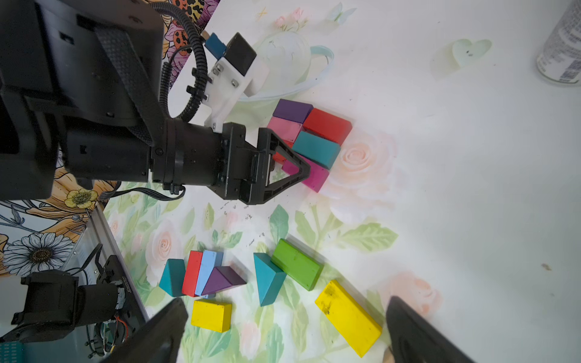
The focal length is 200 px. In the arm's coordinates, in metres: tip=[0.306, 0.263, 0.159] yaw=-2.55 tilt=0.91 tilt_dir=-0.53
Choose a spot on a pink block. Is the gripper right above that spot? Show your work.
Pink block: at (313, 182)
Going straight down, the gripper lands at: (352, 282)
Gap right in the image ≈ -0.038 m
Gap up in the image ≈ 0.111 m
Image right, in the arm's axes = (cos(yaw), sin(yaw)) = (cos(-2.55), sin(-2.55)) = (-0.830, -0.558)
Image up, in the arm's axes = (-sin(yaw), cos(yaw)) = (0.558, -0.830)
Move = gap right × image right + gap up × image up = -0.038 × (-0.830, -0.558) + 0.111 × (0.558, -0.830) = (0.093, -0.071) m
Goal = tip + move = (0.306, 0.263) + (0.093, -0.071) = (0.399, 0.192) m
Distance to move = √(0.093² + (-0.071)²) = 0.117 m
Lined up (within 0.02 m)? 0.117 ≥ 0.02, so no
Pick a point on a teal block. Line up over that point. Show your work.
Teal block: at (271, 276)
Going straight down, the gripper lands at: (352, 282)
Gap right in the image ≈ -0.084 m
Gap up in the image ≈ 0.004 m
Image right, in the arm's axes = (cos(yaw), sin(yaw)) = (cos(-2.55), sin(-2.55)) = (-0.830, -0.558)
Image up, in the arm's axes = (-sin(yaw), cos(yaw)) = (0.558, -0.830)
Move = gap right × image right + gap up × image up = -0.084 × (-0.830, -0.558) + 0.004 × (0.558, -0.830) = (0.072, 0.044) m
Goal = tip + move = (0.306, 0.263) + (0.072, 0.044) = (0.378, 0.307) m
Distance to move = √(0.072² + 0.044²) = 0.084 m
Lined up before the move (within 0.02 m)? 0.084 ≥ 0.02, so no
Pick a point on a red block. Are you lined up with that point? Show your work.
Red block: at (323, 124)
Going straight down, the gripper lands at: (352, 282)
Gap right in the image ≈ -0.018 m
Gap up in the image ≈ 0.183 m
Image right, in the arm's axes = (cos(yaw), sin(yaw)) = (cos(-2.55), sin(-2.55)) = (-0.830, -0.558)
Image up, in the arm's axes = (-sin(yaw), cos(yaw)) = (0.558, -0.830)
Move = gap right × image right + gap up × image up = -0.018 × (-0.830, -0.558) + 0.183 × (0.558, -0.830) = (0.117, -0.142) m
Goal = tip + move = (0.306, 0.263) + (0.117, -0.142) = (0.423, 0.121) m
Distance to move = √(0.117² + (-0.142)²) = 0.184 m
Lined up (within 0.02 m)? 0.184 ≥ 0.02, so no
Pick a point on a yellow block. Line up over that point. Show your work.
Yellow block: at (352, 320)
Going straight down, the gripper lands at: (352, 282)
Gap right in the image ≈ -0.001 m
Gap up in the image ≈ -0.032 m
Image right, in the arm's axes = (cos(yaw), sin(yaw)) = (cos(-2.55), sin(-2.55)) = (-0.830, -0.558)
Image up, in the arm's axes = (-sin(yaw), cos(yaw)) = (0.558, -0.830)
Move = gap right × image right + gap up × image up = -0.001 × (-0.830, -0.558) + (-0.032) × (0.558, -0.830) = (-0.017, 0.027) m
Goal = tip + move = (0.306, 0.263) + (-0.017, 0.027) = (0.289, 0.290) m
Distance to move = √((-0.017)² + 0.027²) = 0.032 m
Lined up before the move (within 0.02 m)? 0.032 ≥ 0.02, so no
